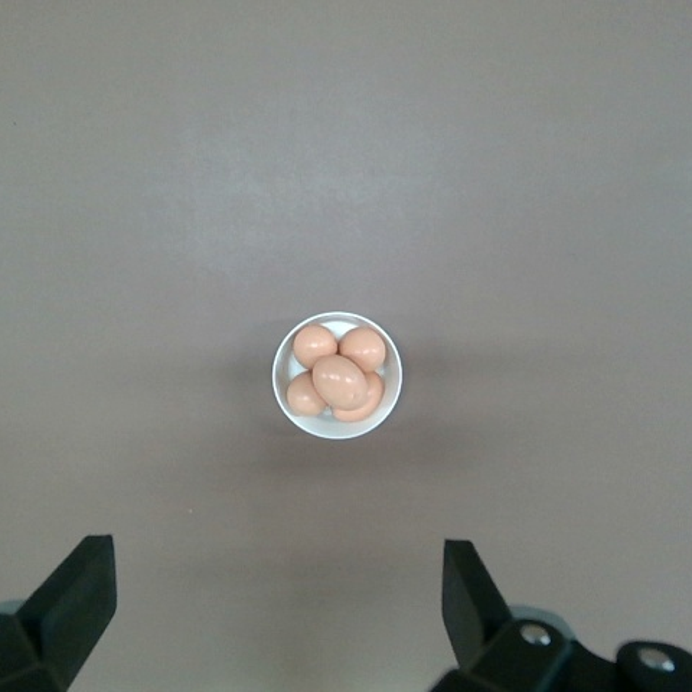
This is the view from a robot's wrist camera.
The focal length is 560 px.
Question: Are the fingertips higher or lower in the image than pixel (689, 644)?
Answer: higher

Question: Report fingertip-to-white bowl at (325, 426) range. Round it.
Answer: 0.36 metres

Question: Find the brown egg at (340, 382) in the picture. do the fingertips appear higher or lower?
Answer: lower

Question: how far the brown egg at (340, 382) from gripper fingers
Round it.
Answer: 0.32 metres

